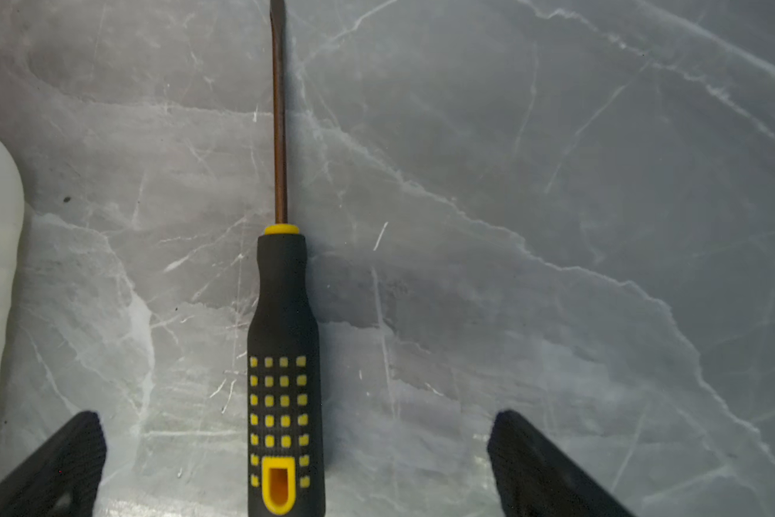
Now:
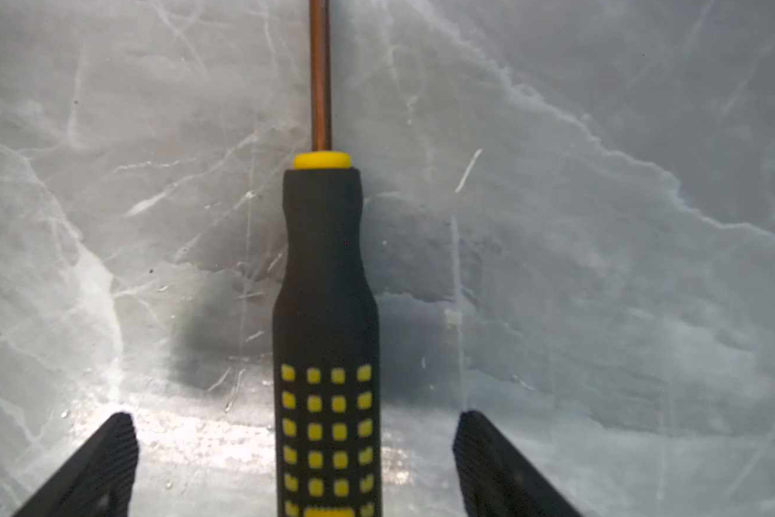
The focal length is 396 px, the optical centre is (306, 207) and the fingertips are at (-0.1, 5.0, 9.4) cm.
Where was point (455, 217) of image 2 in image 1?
[374, 267]
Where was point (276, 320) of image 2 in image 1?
[249, 331]
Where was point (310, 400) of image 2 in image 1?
[266, 379]
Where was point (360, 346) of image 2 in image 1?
[300, 343]
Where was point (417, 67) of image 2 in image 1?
[343, 173]
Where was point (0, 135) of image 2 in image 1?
[92, 223]
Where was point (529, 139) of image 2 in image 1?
[418, 214]
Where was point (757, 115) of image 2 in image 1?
[568, 192]
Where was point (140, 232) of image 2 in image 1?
[171, 283]
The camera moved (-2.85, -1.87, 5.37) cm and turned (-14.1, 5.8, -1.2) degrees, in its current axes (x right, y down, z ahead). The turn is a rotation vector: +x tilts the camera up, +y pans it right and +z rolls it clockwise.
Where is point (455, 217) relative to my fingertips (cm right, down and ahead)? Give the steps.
In image 1: (374, 267)
Lens distortion: small
Without the rotation = (374, 267) rotated by (14.1, -5.8, 1.2) degrees = (333, 170)
Parallax in x = 333 - 455 = -122 px
Pixels from centre = 333 - 306 = 27 px
Depth = (focal length * move right - pixels from centre * move ahead) / parallax = (396 * (-2.85) - 27 * 5.37) / (-122) = (-1128.6 - 144.99) / (-122) = -1273.59 / (-122) = 10.4 cm
Right of the camera = (x - centre x) * depth / focal length = (455 - 306) * 10.4 / 396 = 3.9 cm
Down from the camera = (y - centre y) * depth / focal length = (217 - 207) * 10.4 / 396 = 0.3 cm
Offset = (right, down, depth) - fingertips = (3.9, 0.3, 10.4) - (-0.1, 5.0, 9.4) = (4.0, -4.7, 1.0) cm
If I closed now, would that point be between the fingertips? no
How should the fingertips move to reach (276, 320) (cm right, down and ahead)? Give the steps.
In image 1: (249, 331)
Lens distortion: small
Without the rotation = (249, 331) rotated by (14.1, -5.8, 1.2) degrees = (209, 229)
Parallax in y = 229 - 320 = -91 px
Pixels from centre = 229 - 207 = 22 px
Depth = (focal length * move down - pixels from centre * move ahead) / parallax = (396 * (-1.87) - 22 * 5.37) / (-91) = (-740.52 - 118.14) / (-91) = -858.66 / (-91) = 9.4 cm
Right of the camera: about -0.7 cm
Down from the camera: about 2.5 cm
Offset = (right, down, depth) - fingertips = (-0.7, 2.5, 9.4) - (-0.1, 5.0, 9.4) = (-0.6, -2.5, 0.0) cm
If I closed now, would that point be between the fingertips? no
